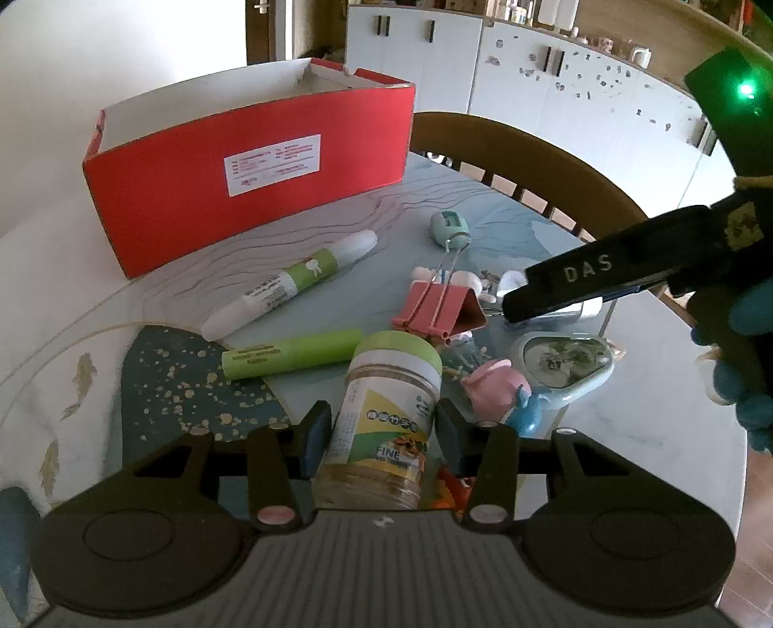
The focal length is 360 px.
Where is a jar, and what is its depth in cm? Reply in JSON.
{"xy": [371, 467], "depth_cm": 11.3}
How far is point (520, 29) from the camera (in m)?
1.236
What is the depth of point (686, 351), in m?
0.235
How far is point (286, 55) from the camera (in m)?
2.204
